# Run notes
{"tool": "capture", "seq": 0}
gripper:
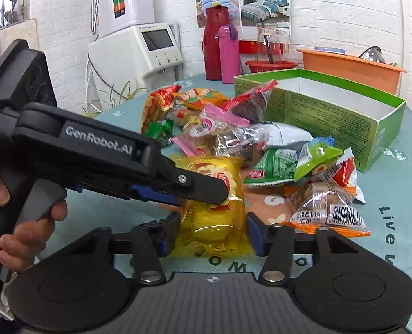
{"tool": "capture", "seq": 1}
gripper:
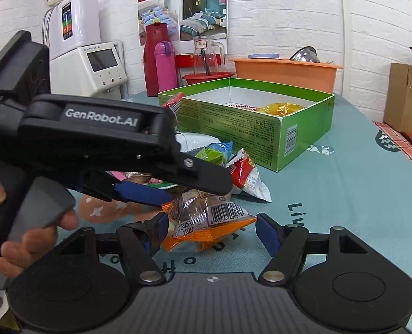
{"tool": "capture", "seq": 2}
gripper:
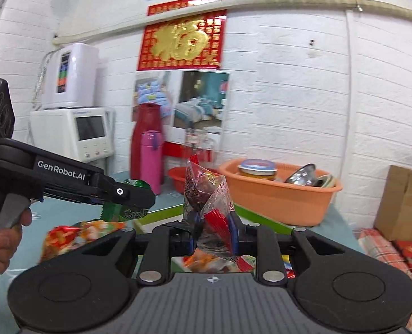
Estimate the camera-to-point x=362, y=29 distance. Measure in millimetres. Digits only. 487
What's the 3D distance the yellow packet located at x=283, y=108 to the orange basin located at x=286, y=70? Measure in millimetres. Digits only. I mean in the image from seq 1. 206
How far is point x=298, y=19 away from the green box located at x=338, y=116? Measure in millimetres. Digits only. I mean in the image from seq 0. 619
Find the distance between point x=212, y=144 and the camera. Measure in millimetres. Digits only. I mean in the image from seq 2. 717
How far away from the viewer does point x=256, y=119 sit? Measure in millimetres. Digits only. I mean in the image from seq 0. 257
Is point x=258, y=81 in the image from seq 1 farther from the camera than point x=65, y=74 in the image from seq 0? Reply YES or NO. NO
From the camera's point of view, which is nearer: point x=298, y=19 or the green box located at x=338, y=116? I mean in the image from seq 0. green box located at x=338, y=116
